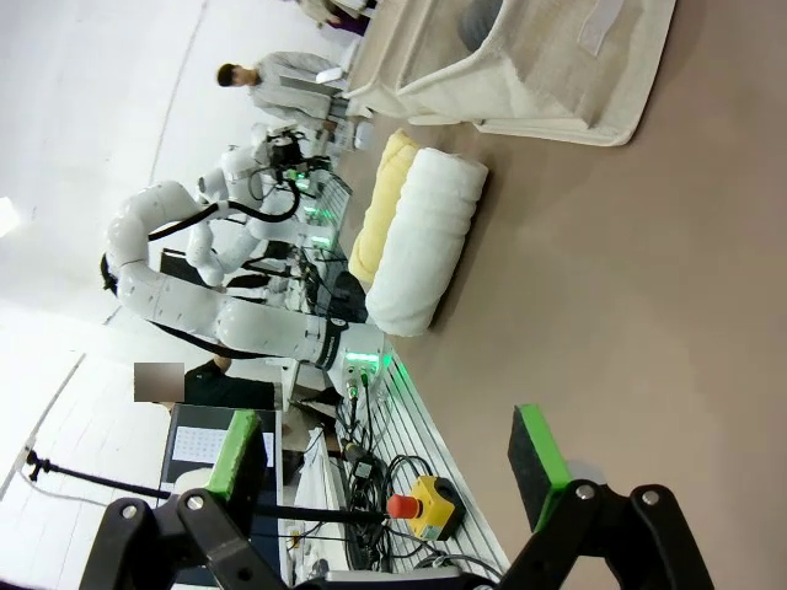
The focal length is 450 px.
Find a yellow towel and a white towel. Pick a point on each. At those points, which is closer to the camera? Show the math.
Yellow towel: at (400, 153), depth ~ 59.0 cm
White towel: at (440, 191), depth ~ 45.2 cm
Compare the depths: 45.2 < 59.0
Closer: white towel
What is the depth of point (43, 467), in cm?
55.2
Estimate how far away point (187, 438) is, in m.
1.222
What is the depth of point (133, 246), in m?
0.875
